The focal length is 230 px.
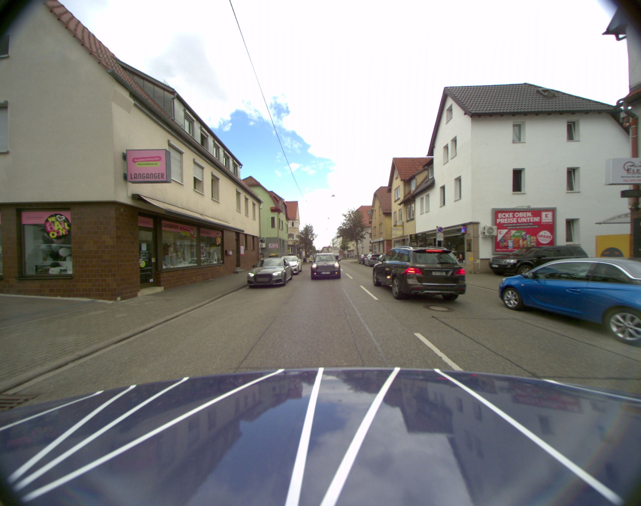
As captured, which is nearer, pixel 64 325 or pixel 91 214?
pixel 64 325

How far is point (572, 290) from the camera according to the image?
462cm

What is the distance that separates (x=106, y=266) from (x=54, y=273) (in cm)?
226

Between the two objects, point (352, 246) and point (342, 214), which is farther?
point (352, 246)

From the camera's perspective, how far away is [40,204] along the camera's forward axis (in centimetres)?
670

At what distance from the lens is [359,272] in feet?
58.2

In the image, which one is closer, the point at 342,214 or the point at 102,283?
the point at 102,283

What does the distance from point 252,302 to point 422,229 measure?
1810 centimetres

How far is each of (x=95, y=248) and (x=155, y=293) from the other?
2.41m

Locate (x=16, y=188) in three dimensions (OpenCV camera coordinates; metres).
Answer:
(-9.13, -2.01, 6.74)

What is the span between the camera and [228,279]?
1384 centimetres

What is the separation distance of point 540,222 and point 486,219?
10.6 feet

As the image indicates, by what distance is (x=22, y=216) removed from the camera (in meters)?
6.98

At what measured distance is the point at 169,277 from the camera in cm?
937

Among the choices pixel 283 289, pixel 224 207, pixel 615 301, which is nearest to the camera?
pixel 615 301

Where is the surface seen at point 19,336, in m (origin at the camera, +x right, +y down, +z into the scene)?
(-6.11, 1.63, 4.55)

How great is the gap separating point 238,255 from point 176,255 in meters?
6.94

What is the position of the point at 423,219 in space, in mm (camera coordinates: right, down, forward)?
(9378, -3285, 20708)

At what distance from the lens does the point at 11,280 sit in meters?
6.96

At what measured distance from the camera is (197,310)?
6.96m

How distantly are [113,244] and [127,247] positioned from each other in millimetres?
488

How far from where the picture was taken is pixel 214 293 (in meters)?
9.42

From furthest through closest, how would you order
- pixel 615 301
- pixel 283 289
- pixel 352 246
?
pixel 352 246
pixel 283 289
pixel 615 301
